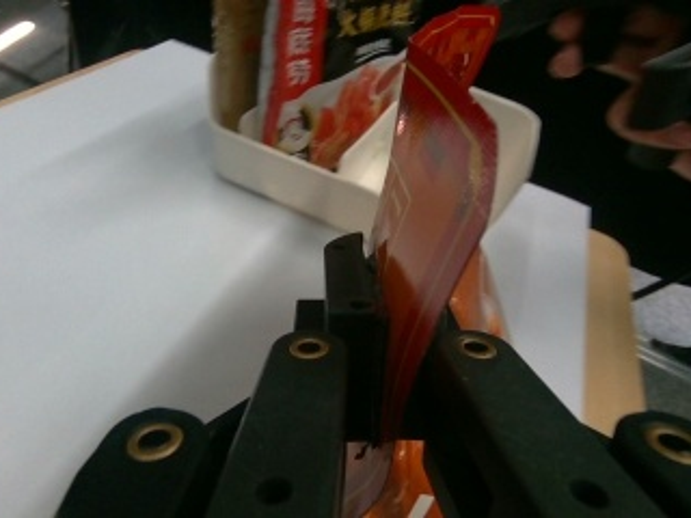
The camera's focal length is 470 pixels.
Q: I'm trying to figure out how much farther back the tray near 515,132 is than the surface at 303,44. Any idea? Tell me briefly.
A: 7.2 cm behind.
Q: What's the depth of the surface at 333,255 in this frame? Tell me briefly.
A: About 10.1 cm.
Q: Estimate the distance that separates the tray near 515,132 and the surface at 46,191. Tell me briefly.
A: Estimated: 35.6 cm.
